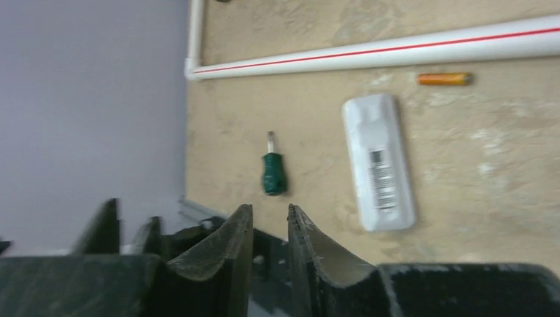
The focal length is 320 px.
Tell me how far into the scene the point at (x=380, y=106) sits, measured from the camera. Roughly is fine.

0.32 meters

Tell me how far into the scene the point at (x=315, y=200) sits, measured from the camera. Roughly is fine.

0.41 meters

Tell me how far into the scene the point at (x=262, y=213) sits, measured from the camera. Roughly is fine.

0.51 meters

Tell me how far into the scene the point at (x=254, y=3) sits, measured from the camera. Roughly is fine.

0.52 meters

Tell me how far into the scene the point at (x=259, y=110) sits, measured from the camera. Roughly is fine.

0.51 meters

